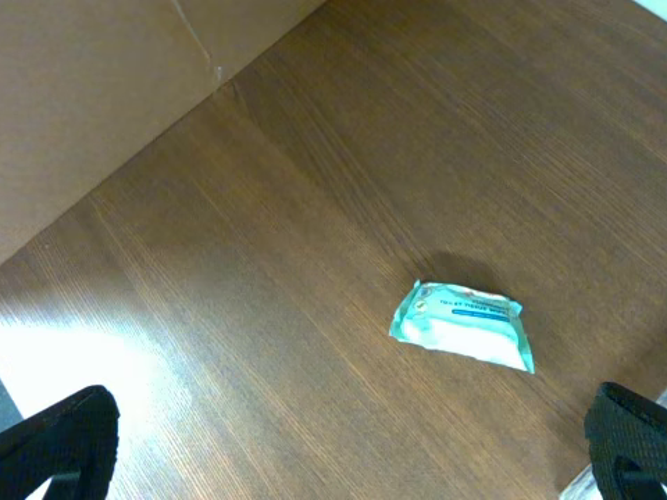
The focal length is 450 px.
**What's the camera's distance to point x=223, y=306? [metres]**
It's 0.476 m away.

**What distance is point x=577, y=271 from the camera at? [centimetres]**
Depth: 42.2 cm.

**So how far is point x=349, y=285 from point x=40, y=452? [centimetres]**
Estimated: 39.7 cm.

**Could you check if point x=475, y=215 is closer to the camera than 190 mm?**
No.

